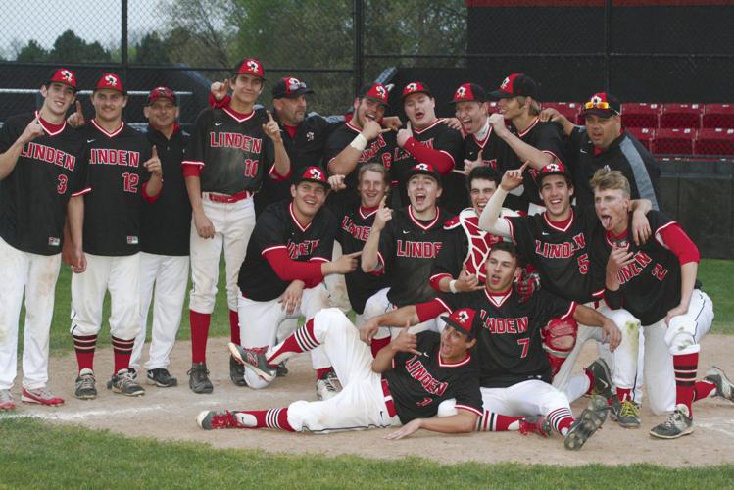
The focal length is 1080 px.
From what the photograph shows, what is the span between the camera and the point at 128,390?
7008mm

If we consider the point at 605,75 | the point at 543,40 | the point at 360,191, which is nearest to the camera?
the point at 360,191

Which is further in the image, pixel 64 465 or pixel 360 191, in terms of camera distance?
pixel 360 191

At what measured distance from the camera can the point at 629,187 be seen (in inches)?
262

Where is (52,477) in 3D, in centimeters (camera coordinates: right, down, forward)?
(-150, 111, 514)

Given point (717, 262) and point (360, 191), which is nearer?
point (360, 191)

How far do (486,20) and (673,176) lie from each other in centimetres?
400

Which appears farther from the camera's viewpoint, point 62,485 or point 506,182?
point 506,182

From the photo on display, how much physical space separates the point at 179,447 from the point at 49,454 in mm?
660

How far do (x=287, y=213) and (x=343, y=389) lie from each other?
1529 mm

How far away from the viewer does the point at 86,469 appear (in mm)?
5289

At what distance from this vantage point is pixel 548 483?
16.8ft

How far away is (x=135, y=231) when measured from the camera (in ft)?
23.0

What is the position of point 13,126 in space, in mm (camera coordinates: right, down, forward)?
(-2151, -718, 6574)

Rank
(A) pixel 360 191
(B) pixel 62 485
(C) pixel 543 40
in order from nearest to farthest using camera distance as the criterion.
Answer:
(B) pixel 62 485
(A) pixel 360 191
(C) pixel 543 40

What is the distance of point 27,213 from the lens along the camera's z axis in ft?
21.6

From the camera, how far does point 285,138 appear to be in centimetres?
787

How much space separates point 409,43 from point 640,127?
4.09 meters

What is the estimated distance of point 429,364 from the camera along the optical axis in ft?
20.3

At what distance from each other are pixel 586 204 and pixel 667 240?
908 mm

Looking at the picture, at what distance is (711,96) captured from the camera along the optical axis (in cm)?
1605

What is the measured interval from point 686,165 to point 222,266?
5778 mm

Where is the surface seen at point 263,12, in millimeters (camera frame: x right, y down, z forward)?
(-1637, -3669, 17047)
